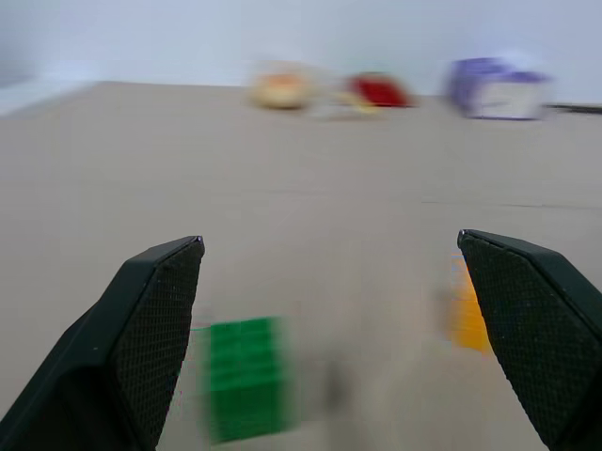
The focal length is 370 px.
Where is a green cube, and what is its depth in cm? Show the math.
Position in the image: (245, 382)
Opposite edges: (205, 385), (284, 373)
Size in the image = sqrt((284 - 205)^2 + (385 - 373)^2) = 80 px
True size: about 3.0 cm
Depth = focal length * true size / size in the image = 370 * 3.0 / 80 = 13.9 cm
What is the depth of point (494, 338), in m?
0.086
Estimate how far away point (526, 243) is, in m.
0.083
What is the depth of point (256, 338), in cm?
15.5
